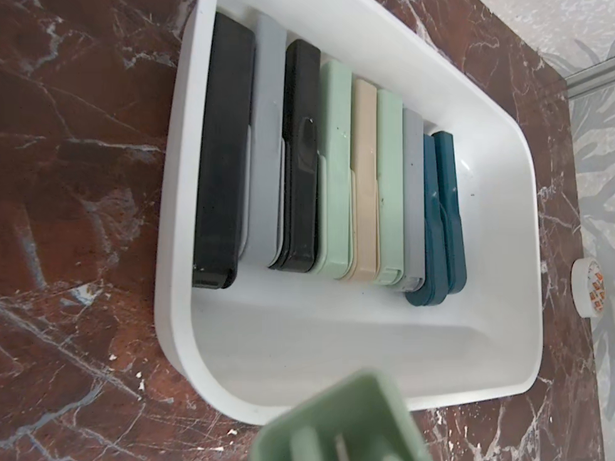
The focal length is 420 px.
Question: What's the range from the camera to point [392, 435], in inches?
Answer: 2.7 in

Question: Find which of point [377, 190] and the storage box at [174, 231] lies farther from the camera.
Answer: point [377, 190]

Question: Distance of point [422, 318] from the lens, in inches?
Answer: 14.9 in

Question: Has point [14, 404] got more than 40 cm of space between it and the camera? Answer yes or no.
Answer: no

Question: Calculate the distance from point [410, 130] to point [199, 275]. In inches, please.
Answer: 8.3 in

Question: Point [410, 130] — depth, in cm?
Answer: 35.0 cm

